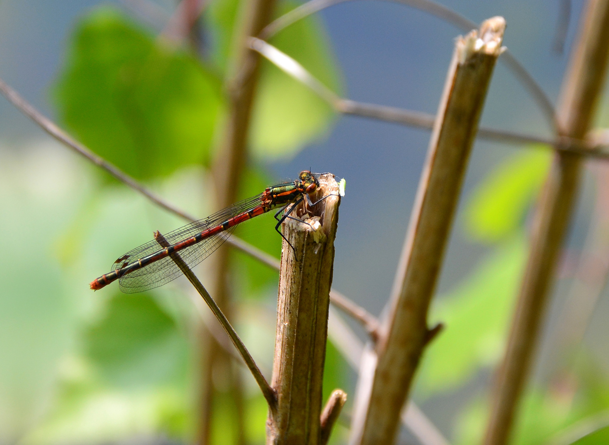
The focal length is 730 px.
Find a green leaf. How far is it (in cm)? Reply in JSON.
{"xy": [136, 97], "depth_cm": 12.7}
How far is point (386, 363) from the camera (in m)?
0.08
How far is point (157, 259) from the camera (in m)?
0.12
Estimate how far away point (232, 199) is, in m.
0.12
